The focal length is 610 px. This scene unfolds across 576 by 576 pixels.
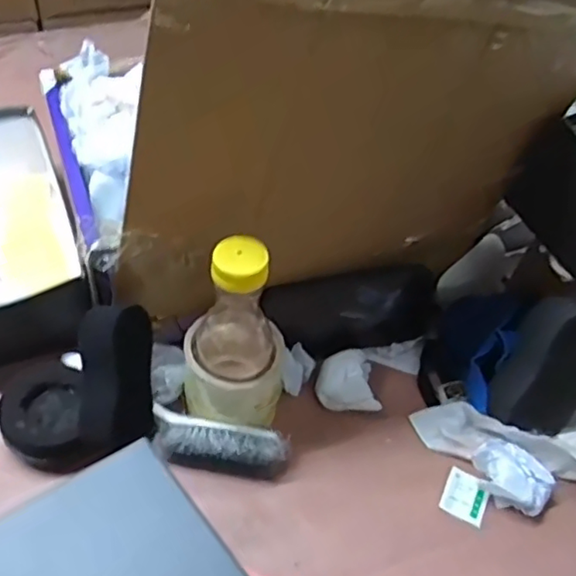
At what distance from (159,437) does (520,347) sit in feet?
1.069

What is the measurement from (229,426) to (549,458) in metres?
0.273

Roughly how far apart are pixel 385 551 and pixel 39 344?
382 millimetres

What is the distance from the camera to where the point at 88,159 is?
557 mm

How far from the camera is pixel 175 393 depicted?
53.4 centimetres

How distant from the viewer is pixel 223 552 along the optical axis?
369mm

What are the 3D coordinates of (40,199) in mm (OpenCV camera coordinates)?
(-299, -104, 718)

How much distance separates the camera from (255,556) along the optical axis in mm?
469

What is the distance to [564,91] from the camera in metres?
0.521

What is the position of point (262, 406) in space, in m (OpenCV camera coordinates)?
(-0.024, 0.105, 0.519)

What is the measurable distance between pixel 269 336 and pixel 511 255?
1.053ft

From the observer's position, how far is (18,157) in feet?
2.451

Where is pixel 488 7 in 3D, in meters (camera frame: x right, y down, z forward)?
(0.131, -0.186, 0.466)

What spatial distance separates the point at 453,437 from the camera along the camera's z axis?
0.566 meters

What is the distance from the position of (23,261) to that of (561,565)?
586 mm

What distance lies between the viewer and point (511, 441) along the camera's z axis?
1.807 feet

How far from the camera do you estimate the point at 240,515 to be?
1.594ft
